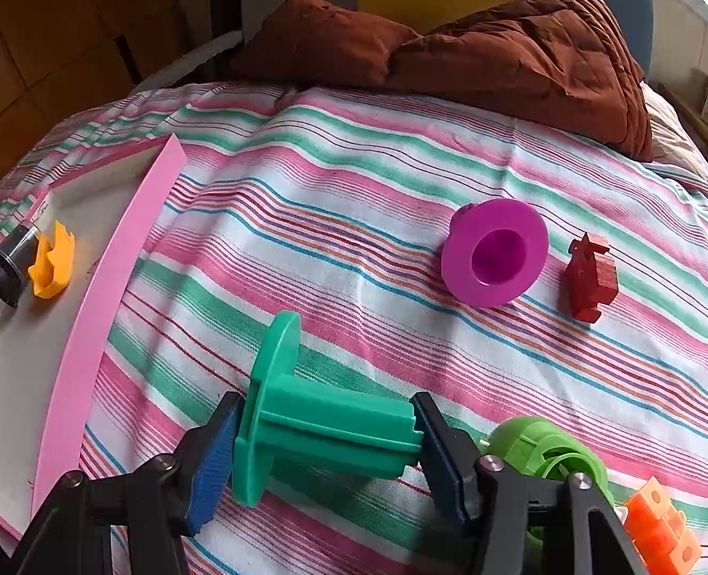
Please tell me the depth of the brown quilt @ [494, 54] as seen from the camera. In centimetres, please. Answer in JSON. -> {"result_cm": 23.1}
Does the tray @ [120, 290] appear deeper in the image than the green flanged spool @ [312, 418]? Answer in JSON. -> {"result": true}
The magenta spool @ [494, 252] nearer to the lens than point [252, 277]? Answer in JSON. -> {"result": true}
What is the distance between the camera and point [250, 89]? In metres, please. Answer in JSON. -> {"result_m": 0.329}
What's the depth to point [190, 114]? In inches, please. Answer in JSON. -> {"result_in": 12.1}
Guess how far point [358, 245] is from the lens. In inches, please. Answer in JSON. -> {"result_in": 7.1}
